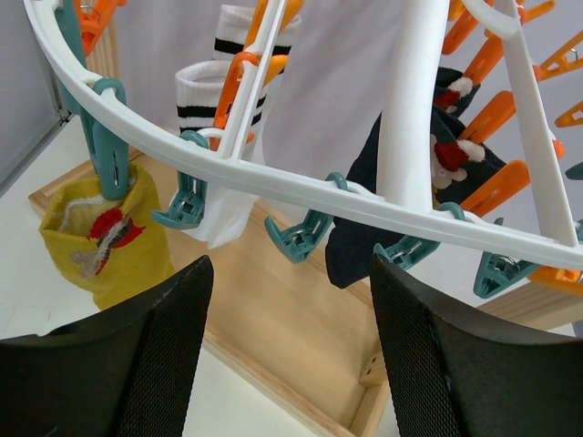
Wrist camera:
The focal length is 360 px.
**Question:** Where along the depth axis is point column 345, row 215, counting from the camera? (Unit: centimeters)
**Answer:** about 14.9 centimeters

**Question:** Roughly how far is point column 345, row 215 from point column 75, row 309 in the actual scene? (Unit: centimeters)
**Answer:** about 47.6 centimeters

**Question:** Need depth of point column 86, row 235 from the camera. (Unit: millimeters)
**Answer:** about 195 millimeters

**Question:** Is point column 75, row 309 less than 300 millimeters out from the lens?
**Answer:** no

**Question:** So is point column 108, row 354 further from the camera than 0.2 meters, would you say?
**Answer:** no

